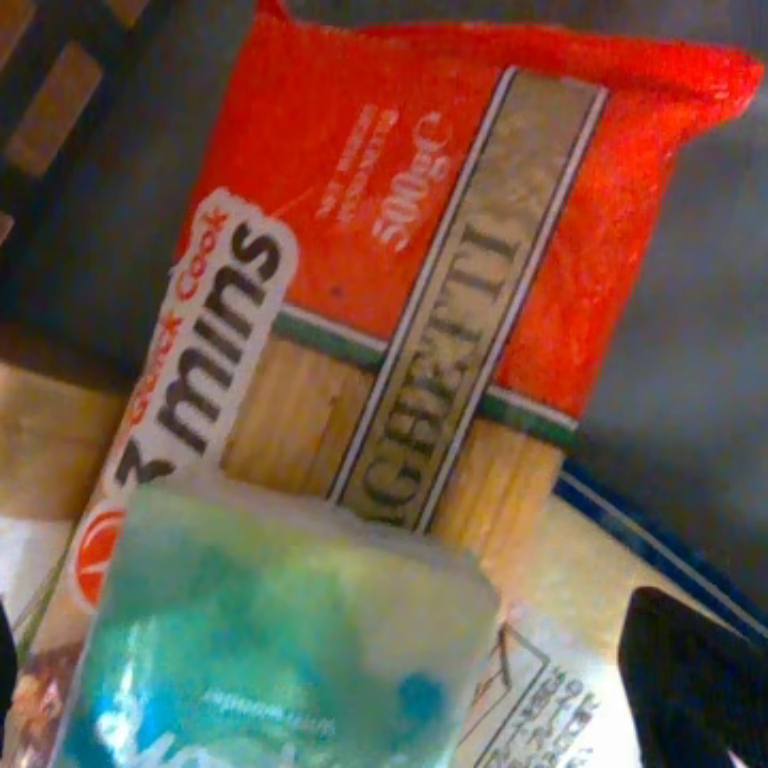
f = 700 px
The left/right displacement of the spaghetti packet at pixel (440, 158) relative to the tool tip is 0.019 metres to the right.
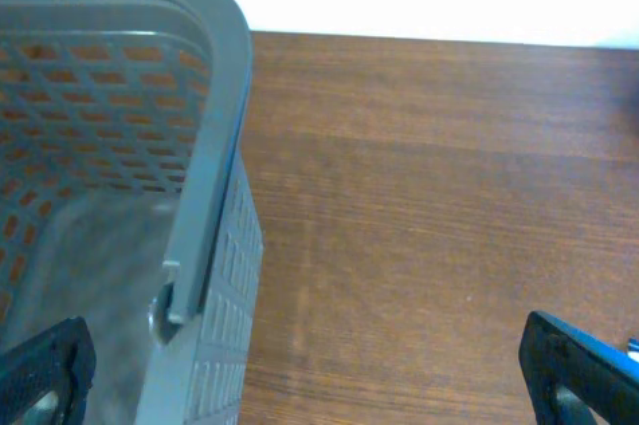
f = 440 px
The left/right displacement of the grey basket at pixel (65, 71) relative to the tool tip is 0.185 metres to the left.
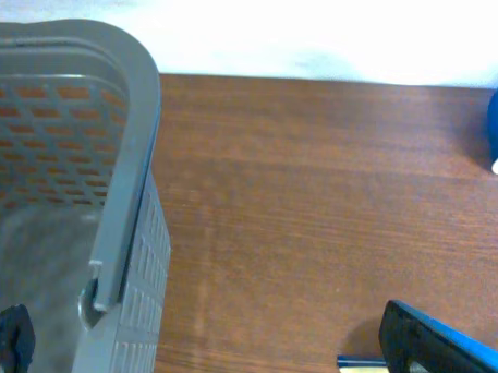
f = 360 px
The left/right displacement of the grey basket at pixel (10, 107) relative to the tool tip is 0.182 metres to the left.
